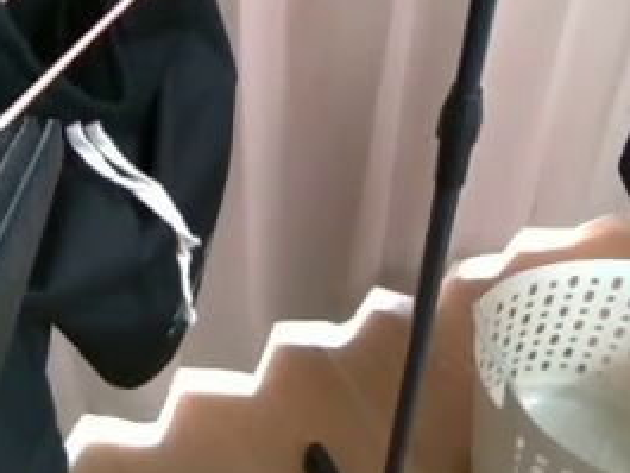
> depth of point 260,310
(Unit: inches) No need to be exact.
Around 54 in.
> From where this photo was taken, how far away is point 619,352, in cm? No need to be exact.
Around 136 cm.
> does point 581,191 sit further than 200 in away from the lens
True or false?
False.
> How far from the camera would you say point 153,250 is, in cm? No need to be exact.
Around 54 cm.
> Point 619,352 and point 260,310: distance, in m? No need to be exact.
Around 0.62 m.
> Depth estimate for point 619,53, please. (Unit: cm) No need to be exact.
Around 138 cm.
